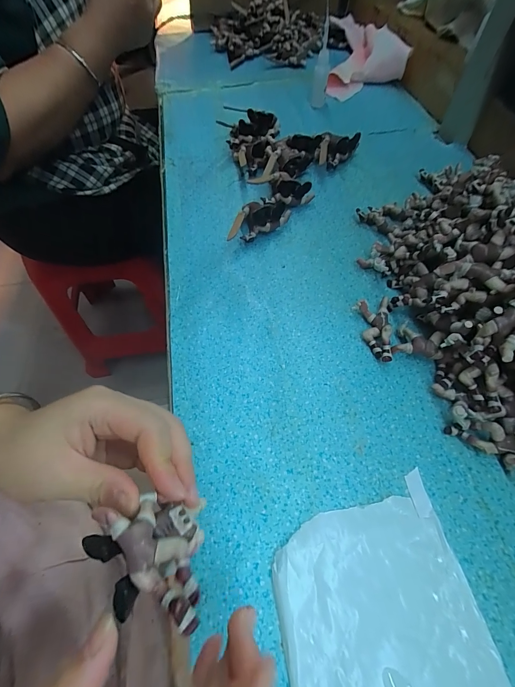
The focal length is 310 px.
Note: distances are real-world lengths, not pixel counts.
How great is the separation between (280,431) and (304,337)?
0.294ft

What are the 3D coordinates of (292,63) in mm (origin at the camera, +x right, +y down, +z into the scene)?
(65, -524, 586)

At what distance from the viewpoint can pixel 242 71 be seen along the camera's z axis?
1.953 feet

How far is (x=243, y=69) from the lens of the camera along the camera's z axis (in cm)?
59.8

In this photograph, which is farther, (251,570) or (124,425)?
(251,570)

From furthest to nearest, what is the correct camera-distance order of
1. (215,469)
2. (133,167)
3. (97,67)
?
(133,167) → (97,67) → (215,469)

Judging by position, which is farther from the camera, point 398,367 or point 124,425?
point 398,367

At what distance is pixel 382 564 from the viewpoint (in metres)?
0.199

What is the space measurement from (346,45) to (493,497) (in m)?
0.822

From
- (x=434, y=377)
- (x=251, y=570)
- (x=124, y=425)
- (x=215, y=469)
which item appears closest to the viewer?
(x=124, y=425)

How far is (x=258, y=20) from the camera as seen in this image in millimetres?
588

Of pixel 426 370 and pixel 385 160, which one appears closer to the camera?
pixel 426 370

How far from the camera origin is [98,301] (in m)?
1.207

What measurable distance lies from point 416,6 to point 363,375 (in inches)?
26.88

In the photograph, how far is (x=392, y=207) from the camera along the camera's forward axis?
34.9cm

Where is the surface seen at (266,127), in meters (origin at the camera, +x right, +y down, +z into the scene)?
(0.013, -0.303, 0.439)

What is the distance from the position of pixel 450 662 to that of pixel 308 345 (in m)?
0.217

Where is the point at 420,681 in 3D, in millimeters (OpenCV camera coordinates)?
(91, 187, 173)

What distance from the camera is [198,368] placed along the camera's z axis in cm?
27.5

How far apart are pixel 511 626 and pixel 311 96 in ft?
2.191

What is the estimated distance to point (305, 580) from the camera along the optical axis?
0.637 ft

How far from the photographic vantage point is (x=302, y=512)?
215mm

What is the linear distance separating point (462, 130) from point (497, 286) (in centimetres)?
34.5
